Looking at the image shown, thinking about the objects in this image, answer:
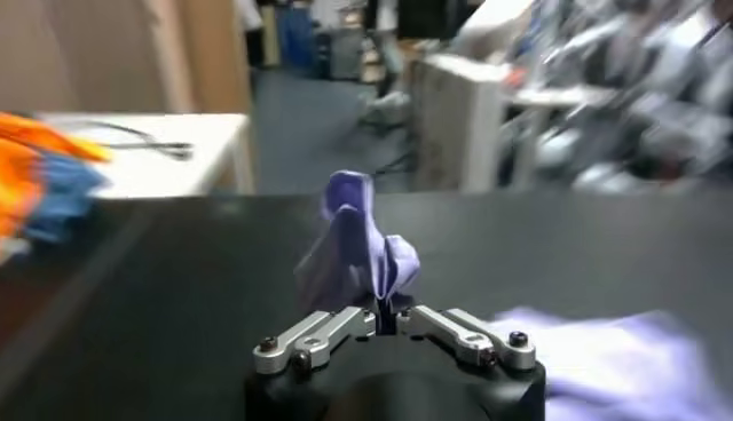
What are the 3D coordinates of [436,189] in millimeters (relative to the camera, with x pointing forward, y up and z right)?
(1810, 109, 334)

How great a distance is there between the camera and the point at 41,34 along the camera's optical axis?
64.15 inches

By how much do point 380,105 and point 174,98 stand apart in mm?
2303

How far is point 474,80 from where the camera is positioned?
1279mm

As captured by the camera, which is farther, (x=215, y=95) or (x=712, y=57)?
(x=215, y=95)

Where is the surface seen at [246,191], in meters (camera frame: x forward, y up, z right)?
(1.218, 0.066, -0.391)

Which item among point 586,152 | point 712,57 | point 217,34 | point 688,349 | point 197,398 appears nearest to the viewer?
point 197,398

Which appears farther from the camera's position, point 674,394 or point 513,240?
point 513,240

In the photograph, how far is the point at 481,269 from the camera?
481 millimetres

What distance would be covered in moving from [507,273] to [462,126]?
1.051 m

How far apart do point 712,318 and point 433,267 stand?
308 millimetres

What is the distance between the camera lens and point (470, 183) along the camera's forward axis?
56.68 inches

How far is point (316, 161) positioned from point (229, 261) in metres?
2.570

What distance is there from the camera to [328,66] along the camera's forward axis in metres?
6.305

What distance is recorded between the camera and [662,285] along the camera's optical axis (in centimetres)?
45.8

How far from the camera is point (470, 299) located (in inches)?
17.05

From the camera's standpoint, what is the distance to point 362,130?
3.778 metres
